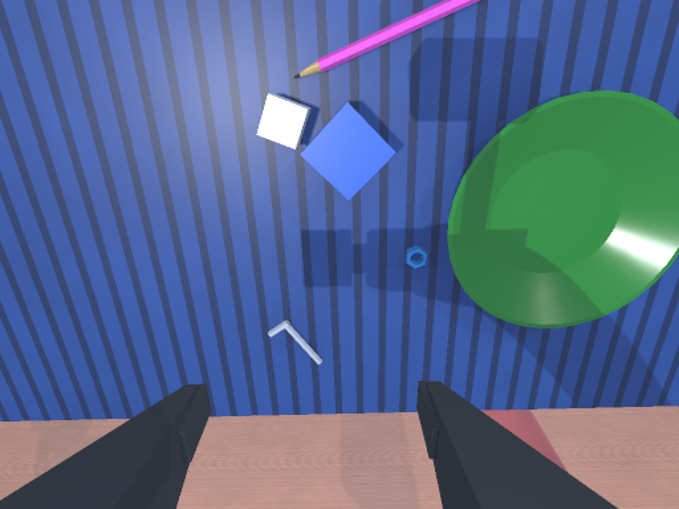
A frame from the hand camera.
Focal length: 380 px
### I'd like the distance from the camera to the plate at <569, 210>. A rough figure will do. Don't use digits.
Two hundred forty-eight millimetres

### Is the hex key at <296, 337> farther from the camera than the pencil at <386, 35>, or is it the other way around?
The hex key

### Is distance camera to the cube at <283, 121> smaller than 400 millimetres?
Yes

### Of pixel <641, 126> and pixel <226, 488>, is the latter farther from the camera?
Yes

